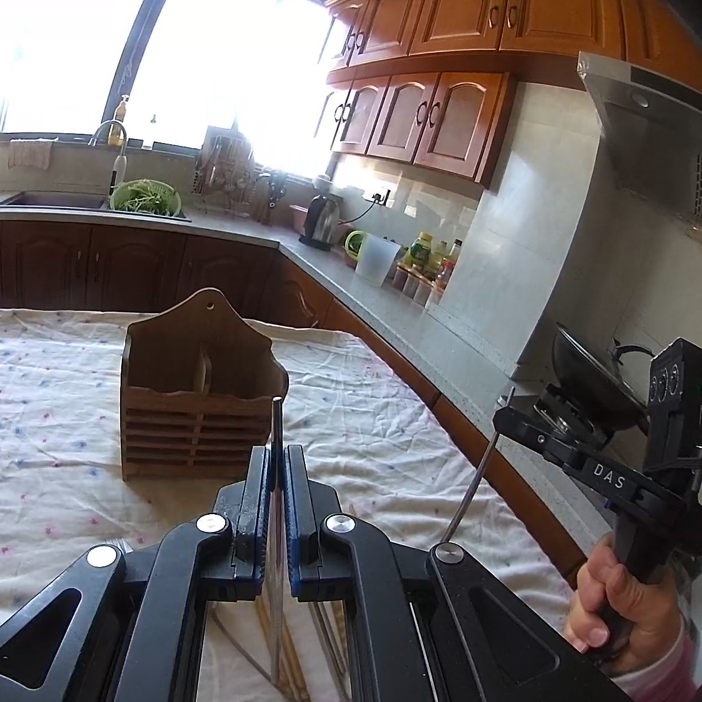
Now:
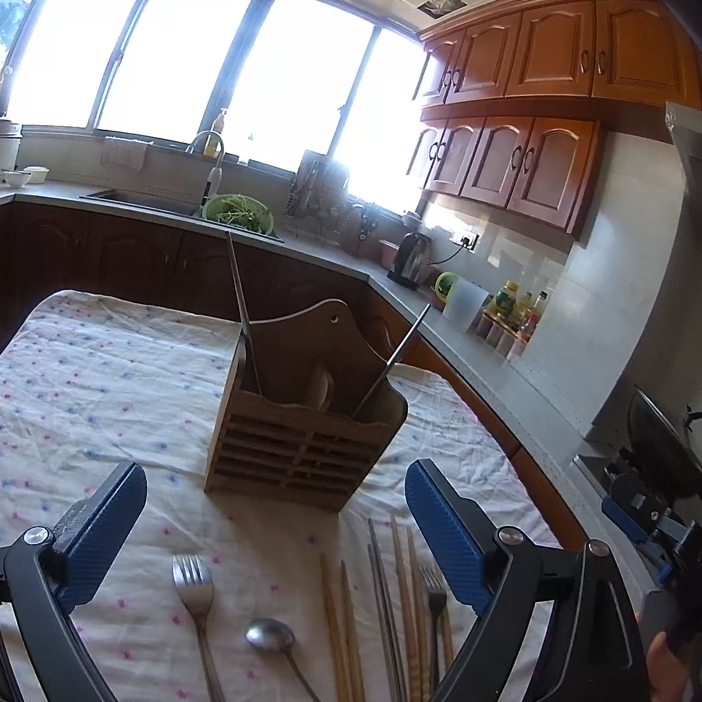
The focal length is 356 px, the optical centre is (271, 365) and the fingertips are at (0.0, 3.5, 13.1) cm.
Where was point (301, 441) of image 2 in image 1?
[194, 423]
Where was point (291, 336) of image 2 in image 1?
[173, 327]
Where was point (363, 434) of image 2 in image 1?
[249, 409]
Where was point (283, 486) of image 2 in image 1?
[190, 465]
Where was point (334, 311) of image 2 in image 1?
[209, 299]
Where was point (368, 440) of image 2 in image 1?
[255, 414]
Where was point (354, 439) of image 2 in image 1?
[242, 415]
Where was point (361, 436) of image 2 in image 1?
[247, 411]
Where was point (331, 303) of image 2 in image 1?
[205, 291]
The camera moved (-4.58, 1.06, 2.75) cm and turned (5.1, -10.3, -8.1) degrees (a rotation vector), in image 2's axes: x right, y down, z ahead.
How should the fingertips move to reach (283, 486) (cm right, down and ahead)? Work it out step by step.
Same point in image 1: (190, 465)
Lens distortion: too large to triangulate
Estimated depth ≈ 30.9 cm
Right of the camera ≈ 1.0 cm
Down from the camera ≈ 10.9 cm
Offset = (right, down, depth) − fingertips = (1.0, 10.9, 30.9) − (0.0, 3.5, 13.1) = (1.0, 7.4, 17.8) cm
Between the fingers? no
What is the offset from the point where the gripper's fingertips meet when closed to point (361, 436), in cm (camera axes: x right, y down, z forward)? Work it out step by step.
Same point in image 1: (247, 411)
Lens distortion: small
Corrected for the turn = (247, 411) rotated by (-5.1, 10.3, 8.1) degrees = (302, 444)
Shift in x = 302 − 361 = -59 px
Pixels from centre = 302 − 271 = 31 px
Depth = (focal length × move right − pixels from centre × move ahead) / shift = (356 × (-4.58) − 31 × 2.75) / (-59) = (-1630.48 − 85.25) / (-59) = -1715.73 / (-59) = 29.1 cm
Right of the camera ≈ 7.6 cm
Down from the camera ≈ 6.1 cm
Offset = (right, down, depth) − fingertips = (7.6, 6.1, 29.1) − (0.0, 3.5, 13.1) = (7.6, 2.6, 16.0) cm
Between the fingers? no
